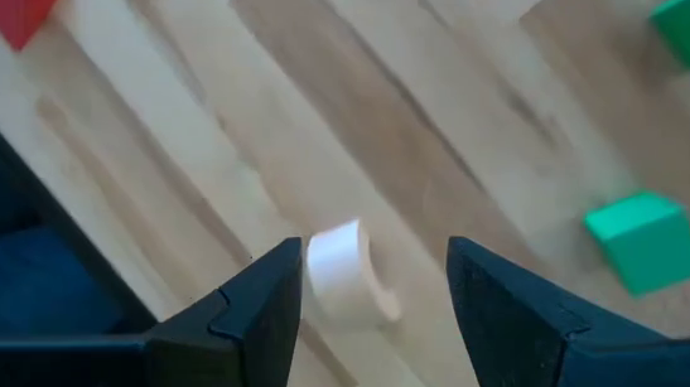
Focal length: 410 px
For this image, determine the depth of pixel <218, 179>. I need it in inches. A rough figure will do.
~9 in
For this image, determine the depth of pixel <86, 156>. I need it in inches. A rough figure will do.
~10 in
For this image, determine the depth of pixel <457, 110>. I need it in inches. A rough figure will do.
~8 in
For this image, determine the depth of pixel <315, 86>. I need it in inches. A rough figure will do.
~8 in
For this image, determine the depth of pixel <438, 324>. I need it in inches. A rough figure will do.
~9 in
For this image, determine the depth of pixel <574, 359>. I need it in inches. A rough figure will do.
~2 in
